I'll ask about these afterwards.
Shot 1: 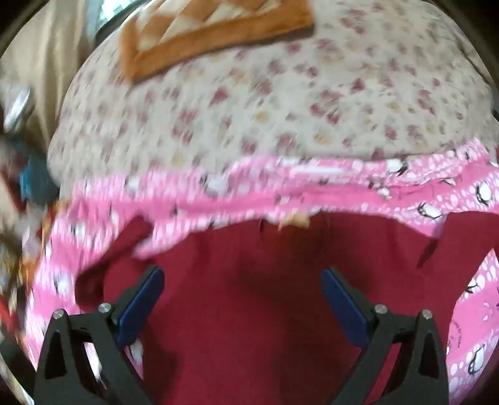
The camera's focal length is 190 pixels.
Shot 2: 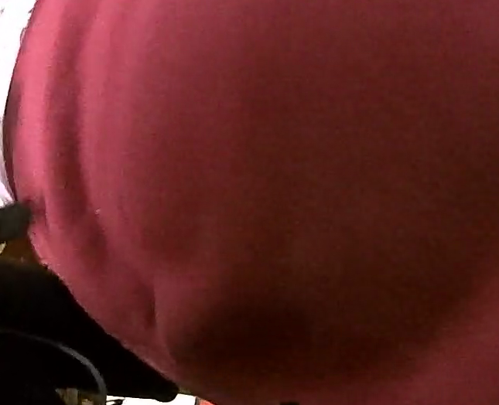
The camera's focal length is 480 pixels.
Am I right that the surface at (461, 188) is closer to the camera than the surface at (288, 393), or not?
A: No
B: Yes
B
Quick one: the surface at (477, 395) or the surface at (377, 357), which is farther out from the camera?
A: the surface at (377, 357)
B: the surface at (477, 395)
A
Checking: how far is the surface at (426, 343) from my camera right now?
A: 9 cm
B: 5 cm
A
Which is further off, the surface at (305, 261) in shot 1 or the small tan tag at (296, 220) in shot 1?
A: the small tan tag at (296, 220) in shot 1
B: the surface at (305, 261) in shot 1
A
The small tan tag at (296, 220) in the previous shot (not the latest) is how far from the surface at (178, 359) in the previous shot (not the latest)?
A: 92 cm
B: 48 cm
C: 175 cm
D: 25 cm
D
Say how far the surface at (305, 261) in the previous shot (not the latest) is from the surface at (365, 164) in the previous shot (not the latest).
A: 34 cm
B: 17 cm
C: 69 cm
B
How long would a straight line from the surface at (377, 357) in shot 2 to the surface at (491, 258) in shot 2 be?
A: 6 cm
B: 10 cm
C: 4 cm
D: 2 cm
C
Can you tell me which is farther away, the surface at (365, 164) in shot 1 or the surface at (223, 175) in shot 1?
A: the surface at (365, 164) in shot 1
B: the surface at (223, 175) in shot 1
B
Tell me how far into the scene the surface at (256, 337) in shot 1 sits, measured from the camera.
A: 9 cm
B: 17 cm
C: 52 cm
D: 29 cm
B
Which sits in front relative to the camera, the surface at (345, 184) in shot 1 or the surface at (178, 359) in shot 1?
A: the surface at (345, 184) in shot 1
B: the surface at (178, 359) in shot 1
B
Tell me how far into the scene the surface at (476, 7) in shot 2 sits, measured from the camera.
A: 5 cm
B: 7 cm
B
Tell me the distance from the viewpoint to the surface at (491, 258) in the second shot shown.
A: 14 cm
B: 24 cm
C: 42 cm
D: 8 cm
D
